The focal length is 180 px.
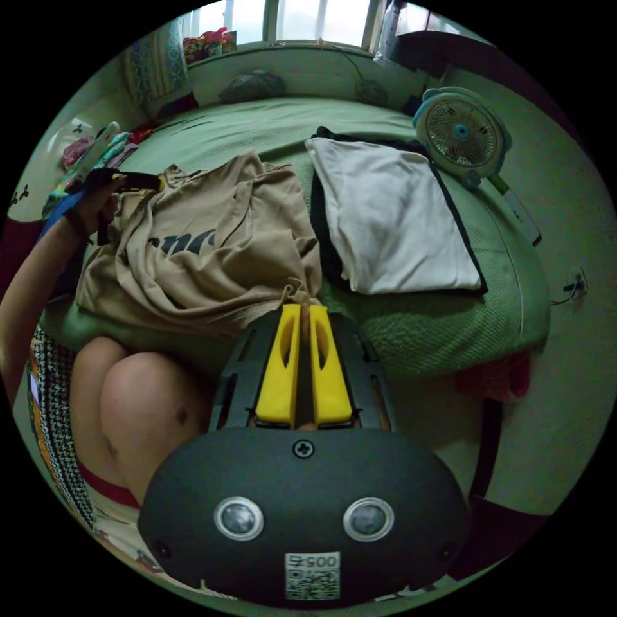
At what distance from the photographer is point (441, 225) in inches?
8.71

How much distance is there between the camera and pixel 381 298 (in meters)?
0.199

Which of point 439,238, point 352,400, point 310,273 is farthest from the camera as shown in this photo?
point 439,238

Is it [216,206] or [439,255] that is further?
[216,206]

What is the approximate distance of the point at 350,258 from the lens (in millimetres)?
169

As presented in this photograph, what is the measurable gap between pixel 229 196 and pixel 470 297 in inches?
16.89

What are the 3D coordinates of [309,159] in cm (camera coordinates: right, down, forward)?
(-0.1, -30.4, 28.1)

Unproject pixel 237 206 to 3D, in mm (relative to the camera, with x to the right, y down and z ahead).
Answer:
(-109, -159, 231)

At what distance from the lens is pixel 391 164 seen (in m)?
0.227

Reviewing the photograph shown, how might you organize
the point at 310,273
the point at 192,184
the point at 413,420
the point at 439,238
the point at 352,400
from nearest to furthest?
the point at 352,400 < the point at 310,273 < the point at 439,238 < the point at 192,184 < the point at 413,420

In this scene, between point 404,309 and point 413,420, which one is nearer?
point 404,309

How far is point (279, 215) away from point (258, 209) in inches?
1.47

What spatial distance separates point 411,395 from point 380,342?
2.134ft

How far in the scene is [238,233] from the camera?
0.707 feet

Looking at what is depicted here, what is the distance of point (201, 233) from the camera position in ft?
0.736

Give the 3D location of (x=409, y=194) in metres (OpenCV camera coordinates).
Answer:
(0.158, -0.187, 0.223)

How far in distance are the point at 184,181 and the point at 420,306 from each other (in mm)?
480

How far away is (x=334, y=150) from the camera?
22.8 centimetres

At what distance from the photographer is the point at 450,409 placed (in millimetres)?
623

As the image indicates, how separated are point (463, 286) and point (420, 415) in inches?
27.85

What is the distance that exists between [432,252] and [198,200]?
383mm

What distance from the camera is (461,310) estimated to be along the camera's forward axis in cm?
21.5

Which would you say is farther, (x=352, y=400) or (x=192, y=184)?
(x=192, y=184)
